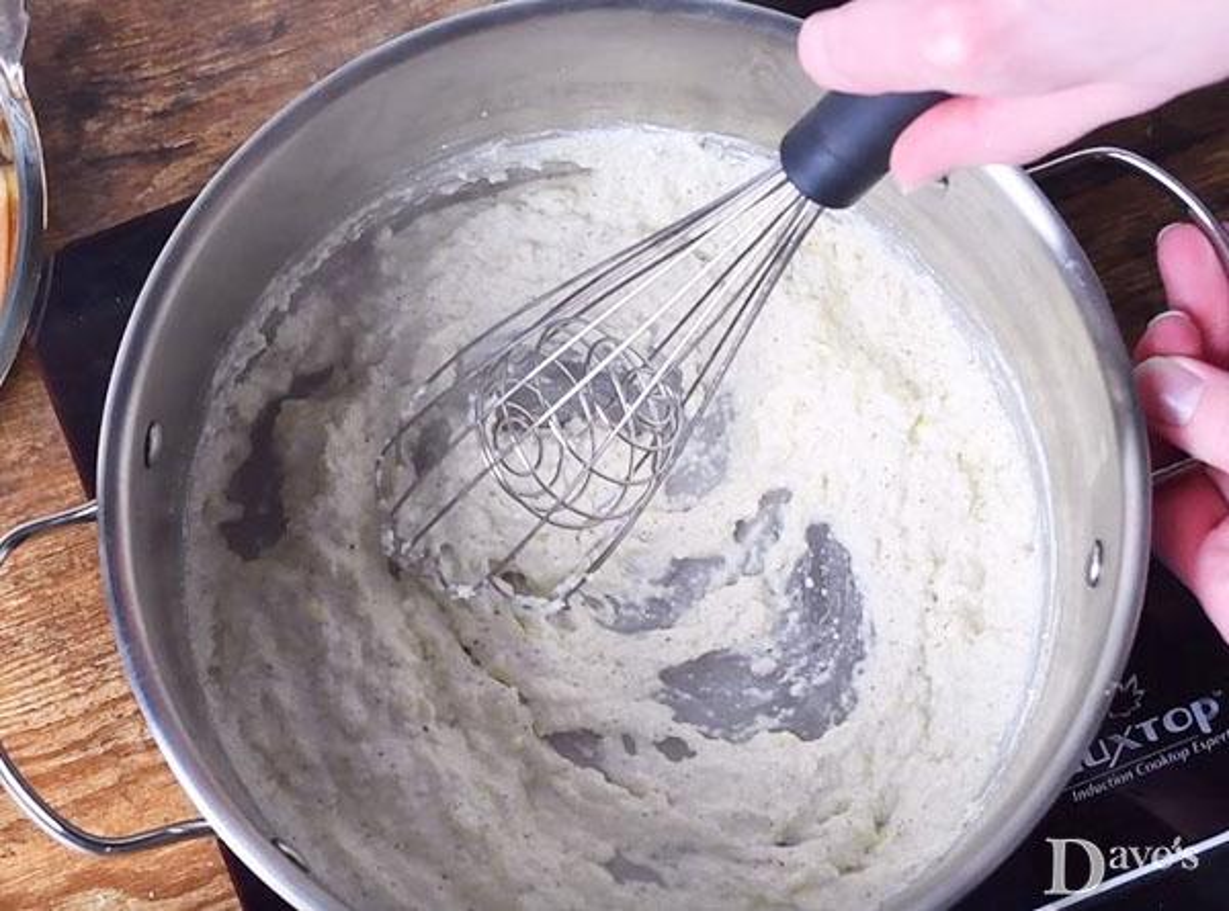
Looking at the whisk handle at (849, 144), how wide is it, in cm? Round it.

2 centimeters

